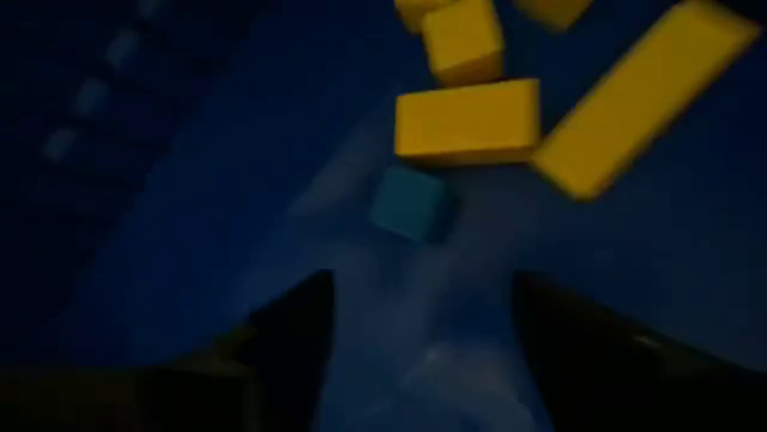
What lateral and vertical jog brings the TCP onto the line toward the small yellow block near (461, 28) in centimeters? Count right and up as positive.

2.4, 7.5

How far the fingers are from the small blue block near (414, 198) in centimeters?

7.9

The small yellow block near (461, 28): how far in front of the fingers, along the direction the hand points in centimeters?

10.4

